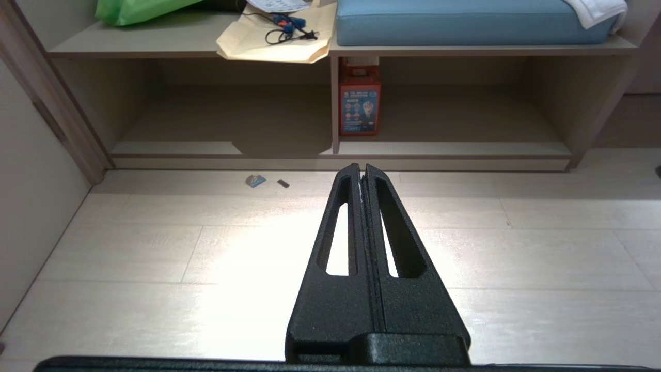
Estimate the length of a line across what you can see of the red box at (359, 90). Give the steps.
Actual span ~ 22.7 cm
Edges: (358, 135), (361, 66)
Span in pixels = sqrt((361 - 358)**2 + (135 - 66)**2) = 69 px
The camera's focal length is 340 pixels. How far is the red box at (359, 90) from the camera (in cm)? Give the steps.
Depth = focal length * actual span / span in pixels = 340 * 22.7 / 69 = 111.9 cm
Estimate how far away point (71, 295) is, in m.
0.86
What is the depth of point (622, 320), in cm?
78.3
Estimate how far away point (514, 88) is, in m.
1.40
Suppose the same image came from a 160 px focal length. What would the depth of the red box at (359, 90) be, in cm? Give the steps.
Depth = focal length * actual span / span in pixels = 160 * 22.7 / 69 = 52.6 cm
